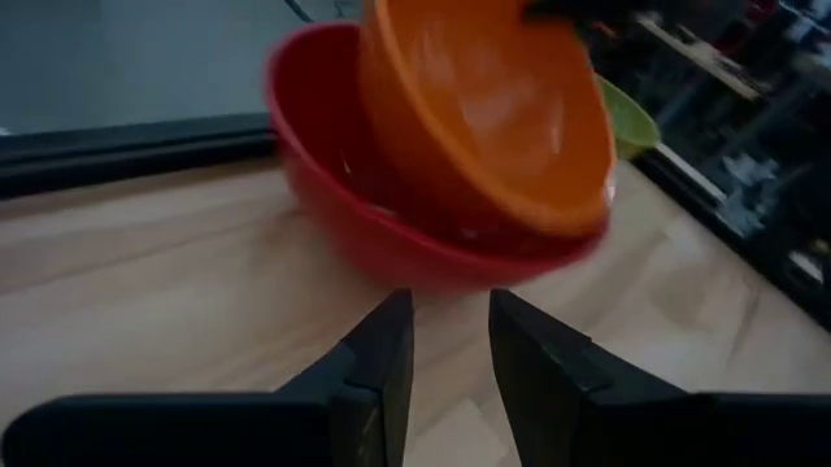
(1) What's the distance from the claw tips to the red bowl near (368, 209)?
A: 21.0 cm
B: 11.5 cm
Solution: B
